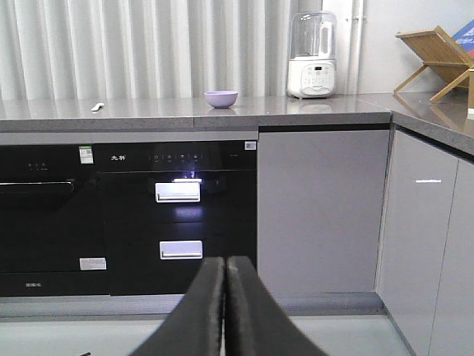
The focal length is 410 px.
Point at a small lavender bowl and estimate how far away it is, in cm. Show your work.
Pixel: (221, 100)
Endpoints: (206, 99), (236, 99)
Size in pixels = 236 − 206 = 30 px
Actual size ≈ 11.7 cm
Depth = focal length × actual size / size in pixels = 410 × 11.7 / 30 = 159.9 cm
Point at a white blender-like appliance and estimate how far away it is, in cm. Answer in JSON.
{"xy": [310, 55], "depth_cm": 185.1}
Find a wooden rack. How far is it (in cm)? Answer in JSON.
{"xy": [436, 52], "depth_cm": 166.7}
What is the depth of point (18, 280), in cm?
163.8
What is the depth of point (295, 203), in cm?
152.6
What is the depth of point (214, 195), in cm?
152.3
